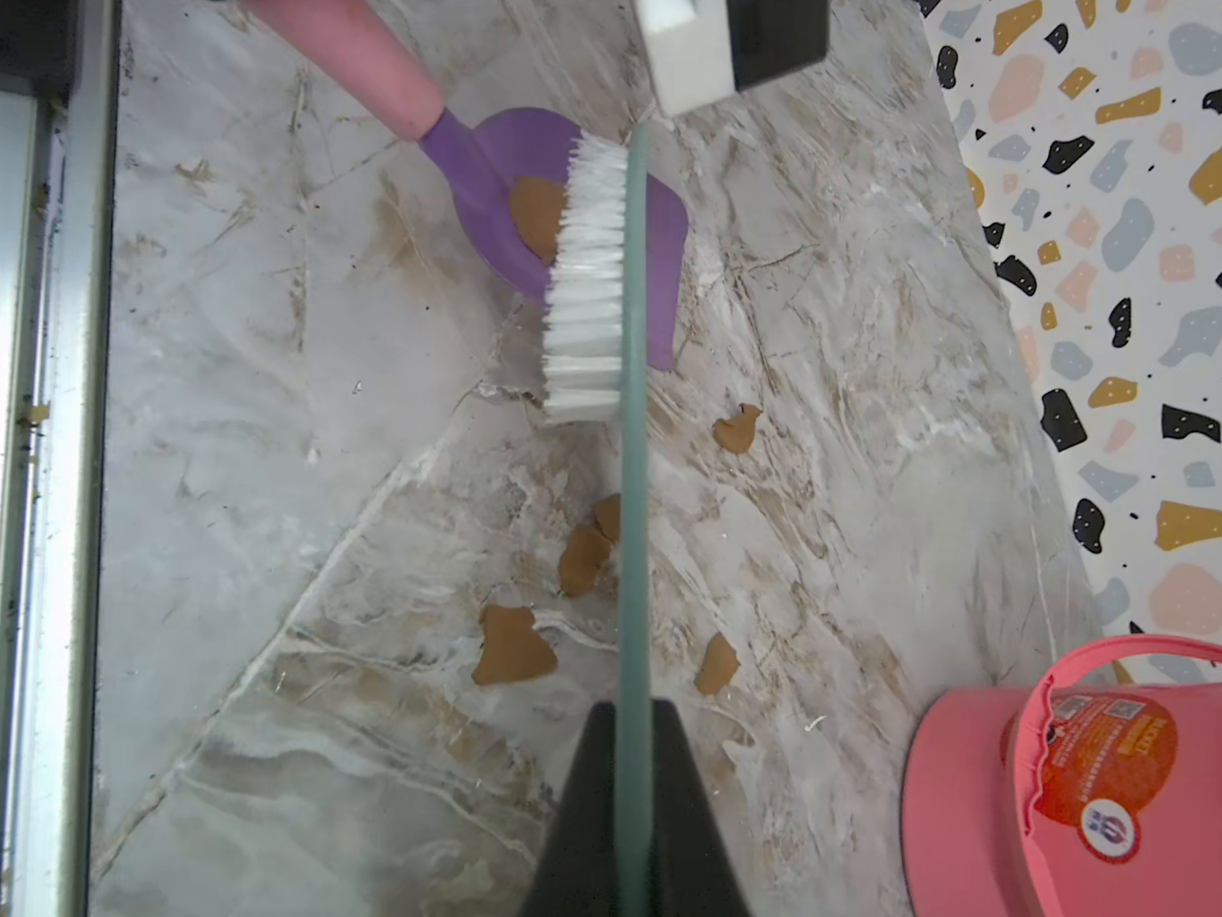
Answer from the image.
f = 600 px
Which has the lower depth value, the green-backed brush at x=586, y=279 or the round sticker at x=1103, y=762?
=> green-backed brush
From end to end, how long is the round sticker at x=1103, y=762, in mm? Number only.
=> 72
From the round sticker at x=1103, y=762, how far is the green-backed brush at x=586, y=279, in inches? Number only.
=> 13.0
